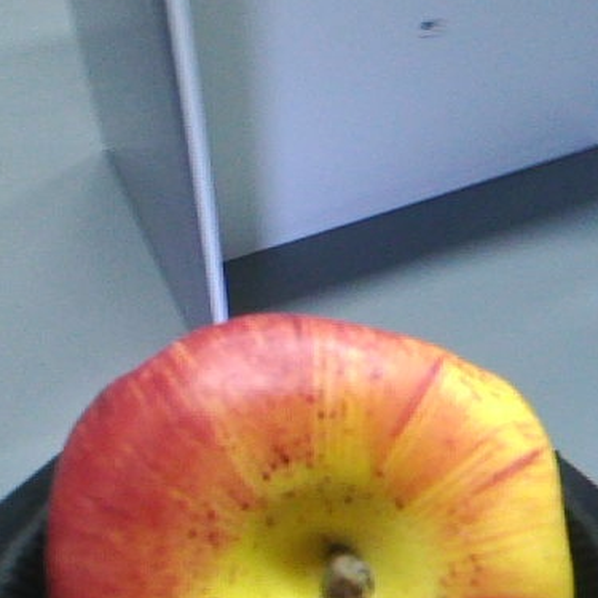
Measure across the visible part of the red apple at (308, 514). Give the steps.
Real size ≈ 5.8 cm
Edge pixels: (50, 514), (563, 514)
Size in pixels = 563 - 50 = 513 px
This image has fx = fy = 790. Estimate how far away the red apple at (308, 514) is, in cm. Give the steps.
Depth = focal length * real size / size in pixels = 790 * 5.8 / 513 = 8.9 cm
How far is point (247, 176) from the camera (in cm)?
151.1
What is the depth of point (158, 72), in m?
1.000
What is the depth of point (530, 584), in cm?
8.6
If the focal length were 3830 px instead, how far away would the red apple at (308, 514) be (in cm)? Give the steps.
Depth = focal length * real size / size in pixels = 3830 * 5.8 / 513 = 43.3 cm
